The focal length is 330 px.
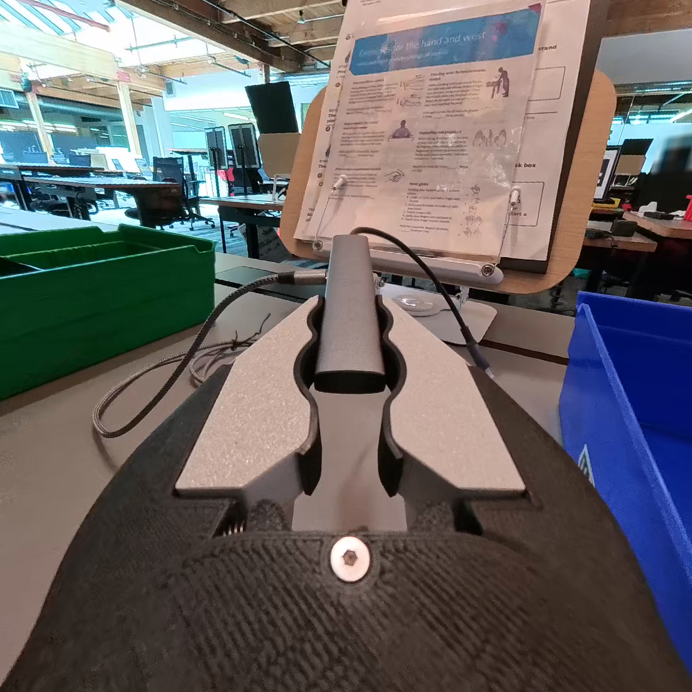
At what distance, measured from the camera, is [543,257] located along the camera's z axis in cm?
31.2

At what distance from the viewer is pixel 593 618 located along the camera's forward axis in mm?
46

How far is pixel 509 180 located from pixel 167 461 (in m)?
0.383

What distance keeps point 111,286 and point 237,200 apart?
6.971 feet

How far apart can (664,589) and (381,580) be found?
97 mm

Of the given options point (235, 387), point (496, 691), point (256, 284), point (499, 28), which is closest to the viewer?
point (496, 691)

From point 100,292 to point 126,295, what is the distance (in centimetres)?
2.4

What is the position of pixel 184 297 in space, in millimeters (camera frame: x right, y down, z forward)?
(-192, -60, 392)

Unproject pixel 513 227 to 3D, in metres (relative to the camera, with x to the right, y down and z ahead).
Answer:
(0.168, -0.120, 0.324)

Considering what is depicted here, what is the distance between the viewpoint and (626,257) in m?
1.485

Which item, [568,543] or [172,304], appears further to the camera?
[172,304]

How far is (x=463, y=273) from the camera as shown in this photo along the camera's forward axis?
1.073 ft

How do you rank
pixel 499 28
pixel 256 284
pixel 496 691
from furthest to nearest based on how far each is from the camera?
pixel 499 28 > pixel 256 284 > pixel 496 691

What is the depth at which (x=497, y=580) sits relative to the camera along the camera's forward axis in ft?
0.161

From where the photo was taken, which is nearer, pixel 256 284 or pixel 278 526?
pixel 278 526

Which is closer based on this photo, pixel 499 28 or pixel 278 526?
pixel 278 526

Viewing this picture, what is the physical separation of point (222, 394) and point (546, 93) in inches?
16.80

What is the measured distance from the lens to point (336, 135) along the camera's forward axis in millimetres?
402

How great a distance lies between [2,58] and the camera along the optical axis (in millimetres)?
4612

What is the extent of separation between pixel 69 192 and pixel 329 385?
395.3cm

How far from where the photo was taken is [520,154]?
326mm

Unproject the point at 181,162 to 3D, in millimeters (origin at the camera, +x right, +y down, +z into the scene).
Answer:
(-1887, -2116, 3697)

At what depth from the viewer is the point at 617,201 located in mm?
2990
